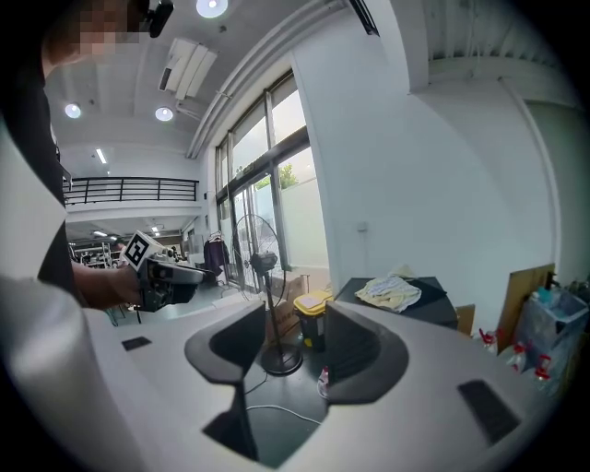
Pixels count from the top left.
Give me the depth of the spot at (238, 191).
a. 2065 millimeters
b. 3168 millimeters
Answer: b. 3168 millimeters
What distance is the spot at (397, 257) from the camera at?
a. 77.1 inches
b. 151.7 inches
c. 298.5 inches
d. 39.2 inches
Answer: d. 39.2 inches
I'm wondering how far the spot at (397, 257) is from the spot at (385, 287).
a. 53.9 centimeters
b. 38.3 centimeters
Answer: a. 53.9 centimeters
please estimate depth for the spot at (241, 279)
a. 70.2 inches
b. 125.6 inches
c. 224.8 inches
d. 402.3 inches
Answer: b. 125.6 inches
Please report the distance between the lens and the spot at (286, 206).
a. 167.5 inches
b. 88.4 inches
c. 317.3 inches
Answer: b. 88.4 inches
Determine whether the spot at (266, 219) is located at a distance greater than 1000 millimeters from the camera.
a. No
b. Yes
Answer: b. Yes
